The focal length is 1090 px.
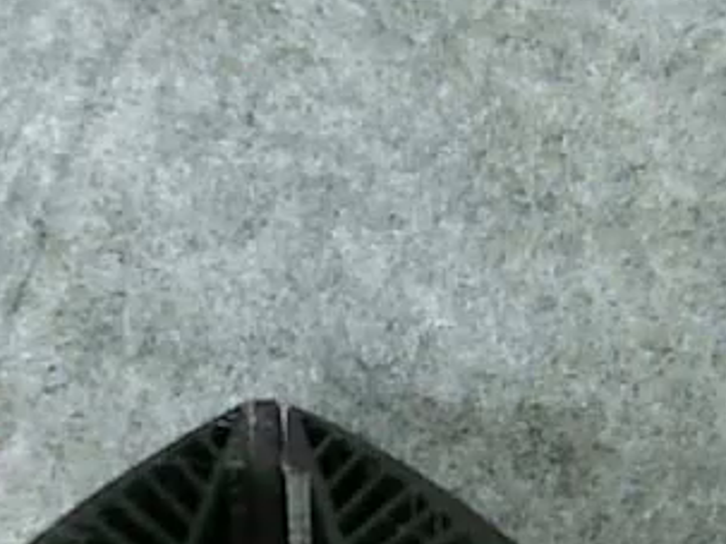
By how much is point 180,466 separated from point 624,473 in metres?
0.054

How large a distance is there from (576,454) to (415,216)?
1.37 inches

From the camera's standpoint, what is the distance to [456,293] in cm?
13.5

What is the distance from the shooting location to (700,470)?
133 mm

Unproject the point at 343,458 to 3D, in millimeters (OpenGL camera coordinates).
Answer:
(-2, -20, -119)

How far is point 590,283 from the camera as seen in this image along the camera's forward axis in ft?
0.442

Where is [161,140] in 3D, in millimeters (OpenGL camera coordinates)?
(-26, 17, -137)

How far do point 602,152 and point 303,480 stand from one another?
5.6 centimetres

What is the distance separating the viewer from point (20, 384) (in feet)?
0.445

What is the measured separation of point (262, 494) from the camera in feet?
0.385

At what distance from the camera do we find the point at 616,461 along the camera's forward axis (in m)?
0.133

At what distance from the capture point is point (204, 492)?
0.110m

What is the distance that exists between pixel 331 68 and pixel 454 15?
0.66 inches

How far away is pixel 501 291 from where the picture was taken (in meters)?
0.135

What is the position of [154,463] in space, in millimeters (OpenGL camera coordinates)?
(-22, -20, -114)

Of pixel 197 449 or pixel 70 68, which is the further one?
pixel 70 68

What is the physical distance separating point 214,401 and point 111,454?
14mm

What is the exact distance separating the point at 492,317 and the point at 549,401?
0.012 m

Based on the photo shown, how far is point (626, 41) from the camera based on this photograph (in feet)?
0.449
